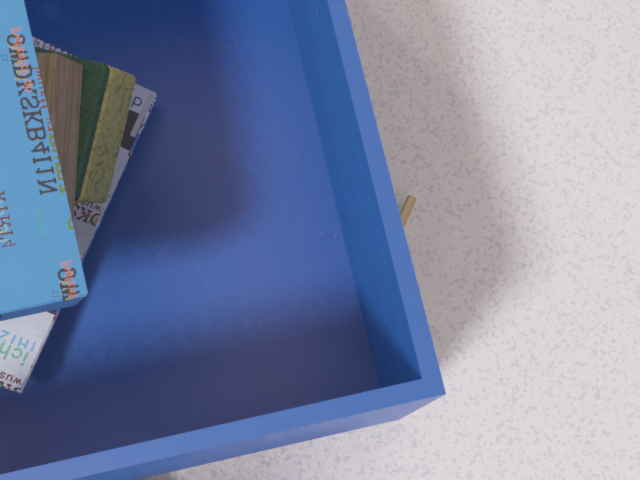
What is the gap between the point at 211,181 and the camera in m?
0.465

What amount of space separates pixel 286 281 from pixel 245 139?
0.083m

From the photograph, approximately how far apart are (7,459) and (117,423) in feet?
0.187

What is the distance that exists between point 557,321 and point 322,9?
0.218 metres

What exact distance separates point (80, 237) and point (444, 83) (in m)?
0.217

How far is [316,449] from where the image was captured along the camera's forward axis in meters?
0.432

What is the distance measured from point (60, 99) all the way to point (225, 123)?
13.8 cm

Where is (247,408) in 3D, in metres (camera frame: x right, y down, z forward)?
(-0.037, 0.086, 0.434)

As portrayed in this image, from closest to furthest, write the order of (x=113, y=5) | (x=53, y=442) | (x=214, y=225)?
1. (x=53, y=442)
2. (x=214, y=225)
3. (x=113, y=5)

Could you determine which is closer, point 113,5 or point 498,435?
point 498,435

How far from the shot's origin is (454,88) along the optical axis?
18.97 inches

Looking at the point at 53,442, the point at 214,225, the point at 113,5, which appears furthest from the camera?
the point at 113,5

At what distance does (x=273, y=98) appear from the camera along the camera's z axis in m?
0.477

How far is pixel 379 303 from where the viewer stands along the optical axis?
35.0 cm

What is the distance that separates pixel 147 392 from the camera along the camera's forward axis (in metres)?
0.436

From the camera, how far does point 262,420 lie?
269 millimetres

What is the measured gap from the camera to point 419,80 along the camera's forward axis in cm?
48.3

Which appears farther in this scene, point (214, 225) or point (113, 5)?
point (113, 5)

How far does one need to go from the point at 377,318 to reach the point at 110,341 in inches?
6.02

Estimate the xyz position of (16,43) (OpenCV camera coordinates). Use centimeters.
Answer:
(-11.2, -7.2, 31.4)

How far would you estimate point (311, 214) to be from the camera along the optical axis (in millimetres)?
460

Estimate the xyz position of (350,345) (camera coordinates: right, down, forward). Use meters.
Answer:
(0.016, 0.055, 0.442)

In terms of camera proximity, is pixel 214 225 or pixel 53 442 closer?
pixel 53 442
